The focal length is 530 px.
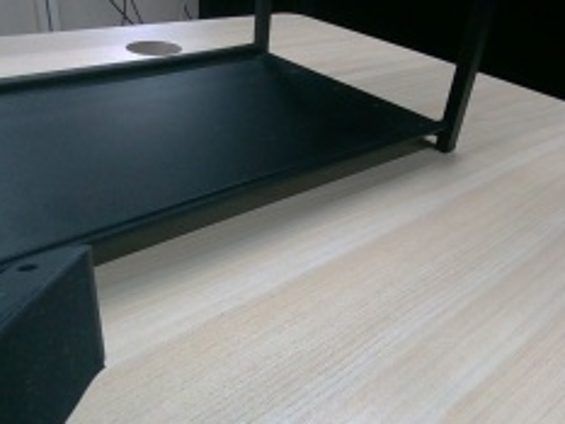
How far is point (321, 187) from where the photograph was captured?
284mm

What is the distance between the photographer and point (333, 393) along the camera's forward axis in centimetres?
16.6

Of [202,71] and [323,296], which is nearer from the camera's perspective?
[323,296]

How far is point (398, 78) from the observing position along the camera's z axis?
0.474 meters

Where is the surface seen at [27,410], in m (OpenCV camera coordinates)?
(-0.036, 0.028, 0.075)

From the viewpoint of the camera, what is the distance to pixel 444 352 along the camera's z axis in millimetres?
186

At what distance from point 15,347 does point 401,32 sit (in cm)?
128.6

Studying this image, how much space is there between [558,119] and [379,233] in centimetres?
26.5

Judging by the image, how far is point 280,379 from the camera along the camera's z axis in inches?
6.66

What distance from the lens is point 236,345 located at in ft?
0.595

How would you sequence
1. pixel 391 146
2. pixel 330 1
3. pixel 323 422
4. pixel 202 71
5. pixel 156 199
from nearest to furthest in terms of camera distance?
pixel 323 422 → pixel 156 199 → pixel 391 146 → pixel 202 71 → pixel 330 1

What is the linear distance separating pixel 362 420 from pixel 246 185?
4.97 inches

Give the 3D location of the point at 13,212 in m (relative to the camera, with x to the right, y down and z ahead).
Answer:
(-0.112, 0.000, 0.226)

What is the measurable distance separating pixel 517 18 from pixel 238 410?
1.010 meters

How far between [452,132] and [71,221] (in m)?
0.227

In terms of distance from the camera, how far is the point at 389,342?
188mm

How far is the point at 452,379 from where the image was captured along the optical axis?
0.175 meters

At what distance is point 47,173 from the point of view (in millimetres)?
256

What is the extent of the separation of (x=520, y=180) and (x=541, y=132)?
0.102 m

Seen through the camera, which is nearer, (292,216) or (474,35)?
(292,216)

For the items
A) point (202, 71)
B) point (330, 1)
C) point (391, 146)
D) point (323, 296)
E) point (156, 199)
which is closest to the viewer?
point (323, 296)

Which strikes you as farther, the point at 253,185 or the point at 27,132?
the point at 27,132

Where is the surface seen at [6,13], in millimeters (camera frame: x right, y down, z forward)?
(-722, -521, 1421)
